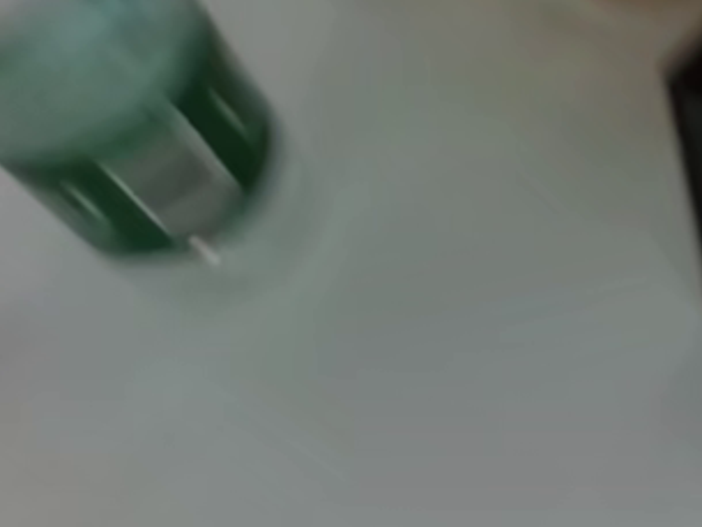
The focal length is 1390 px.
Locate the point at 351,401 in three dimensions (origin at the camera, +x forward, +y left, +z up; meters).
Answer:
(0.349, 0.000, -0.035)

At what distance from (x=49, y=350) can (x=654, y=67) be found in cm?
17.9

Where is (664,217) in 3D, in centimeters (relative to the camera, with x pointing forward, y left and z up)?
(34.7, -7.9, 1.2)

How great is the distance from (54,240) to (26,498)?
0.08 m

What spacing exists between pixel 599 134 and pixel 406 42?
0.07 m

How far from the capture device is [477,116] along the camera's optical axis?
381mm

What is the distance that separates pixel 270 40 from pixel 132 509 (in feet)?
0.48

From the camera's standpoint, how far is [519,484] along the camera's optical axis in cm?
32.5

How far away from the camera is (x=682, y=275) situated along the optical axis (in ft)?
1.11

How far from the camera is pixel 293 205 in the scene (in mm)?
383

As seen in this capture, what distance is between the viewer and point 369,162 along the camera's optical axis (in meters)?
0.38

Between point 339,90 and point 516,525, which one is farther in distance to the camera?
point 339,90

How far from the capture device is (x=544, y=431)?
1.079 feet

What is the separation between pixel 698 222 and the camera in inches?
11.19

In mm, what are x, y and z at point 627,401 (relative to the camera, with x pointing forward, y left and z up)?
(326, -66, -33)

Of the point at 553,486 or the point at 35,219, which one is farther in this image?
the point at 35,219

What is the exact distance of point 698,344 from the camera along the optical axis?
32.8cm

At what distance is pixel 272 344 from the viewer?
365mm

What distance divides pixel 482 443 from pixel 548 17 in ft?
0.42

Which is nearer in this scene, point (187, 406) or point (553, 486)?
point (553, 486)
